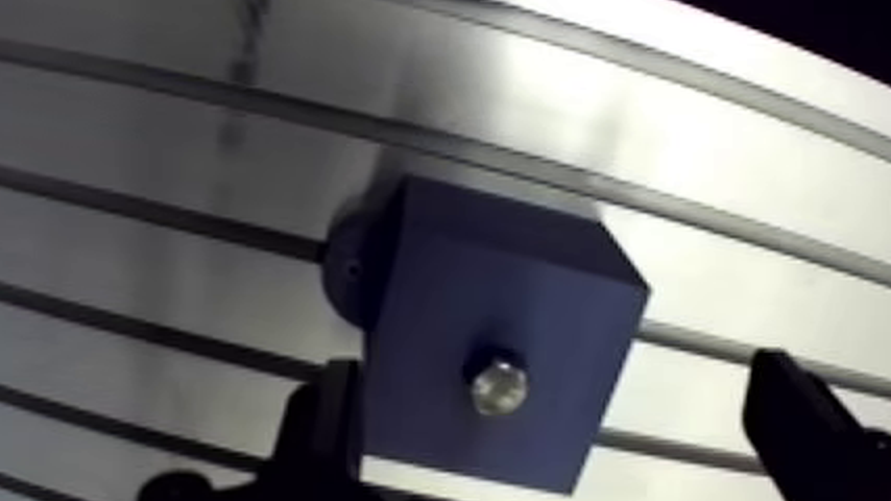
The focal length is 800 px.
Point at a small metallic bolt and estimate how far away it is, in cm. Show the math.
Position in the image: (501, 380)
Edge pixels: (470, 386), (526, 386)
Size in pixels = 526 - 470 = 56 px
Physical size ~ 1.7 cm
Depth = focal length * physical size / size in pixels = 800 * 1.7 / 56 = 24.3 cm
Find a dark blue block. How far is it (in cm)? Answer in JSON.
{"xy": [512, 280], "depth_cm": 22.6}
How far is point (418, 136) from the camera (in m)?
0.287
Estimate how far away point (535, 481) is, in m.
0.249
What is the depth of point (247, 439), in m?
0.326
